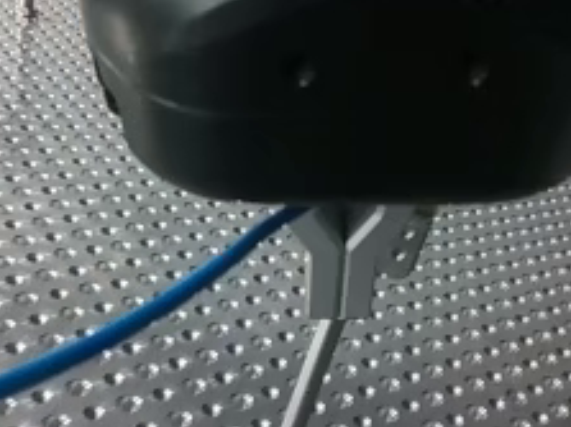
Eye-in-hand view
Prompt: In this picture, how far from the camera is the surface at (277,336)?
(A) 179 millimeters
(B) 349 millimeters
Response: (B) 349 millimeters

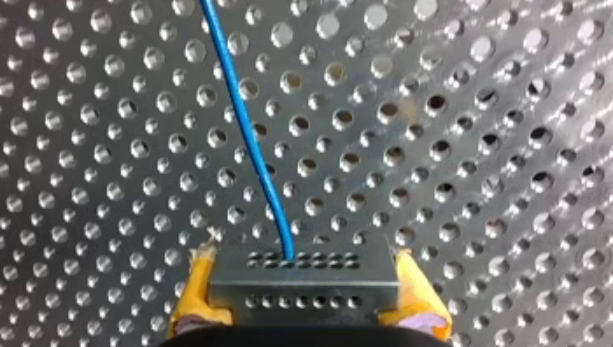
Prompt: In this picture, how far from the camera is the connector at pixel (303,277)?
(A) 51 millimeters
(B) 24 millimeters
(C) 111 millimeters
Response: (C) 111 millimeters

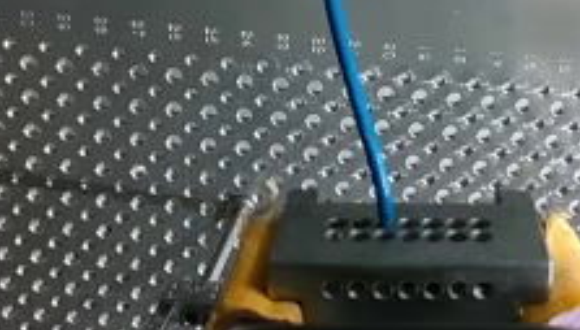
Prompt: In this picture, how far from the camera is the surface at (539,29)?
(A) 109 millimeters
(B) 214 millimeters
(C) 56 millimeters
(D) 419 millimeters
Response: (D) 419 millimeters

